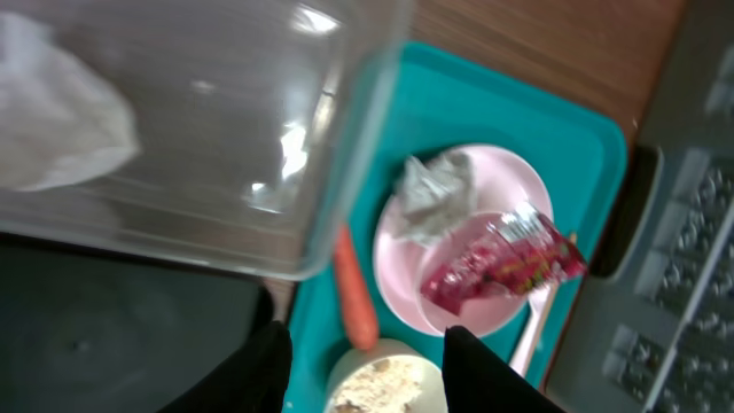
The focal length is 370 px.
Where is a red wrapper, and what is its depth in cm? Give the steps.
Location: (521, 256)
Endpoints: (423, 282), (561, 236)
Size in the image = sqrt((561 - 423)^2 + (282 - 236)^2) = 145 px
True size ≈ 12.3 cm
Distance = focal length * true size / size in the image = 370 * 12.3 / 145 = 31.4 cm
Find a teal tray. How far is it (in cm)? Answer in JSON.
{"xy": [460, 104], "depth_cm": 33.2}
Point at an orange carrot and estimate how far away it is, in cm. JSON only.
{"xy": [358, 309], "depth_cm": 32.3}
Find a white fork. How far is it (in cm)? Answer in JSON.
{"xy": [521, 361], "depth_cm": 42.8}
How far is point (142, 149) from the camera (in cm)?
26.6
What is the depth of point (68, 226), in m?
0.264
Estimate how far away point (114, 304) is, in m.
0.286
